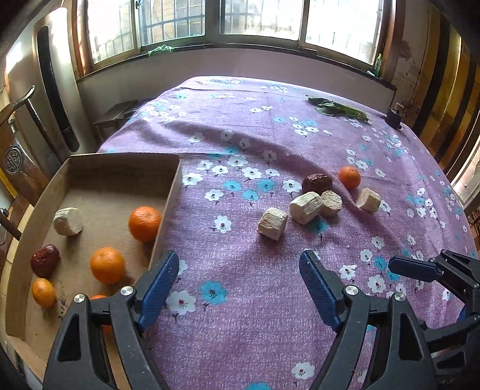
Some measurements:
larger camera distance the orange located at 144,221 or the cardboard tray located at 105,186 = cardboard tray
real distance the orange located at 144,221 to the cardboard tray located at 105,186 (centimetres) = 12
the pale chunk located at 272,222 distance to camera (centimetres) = 17
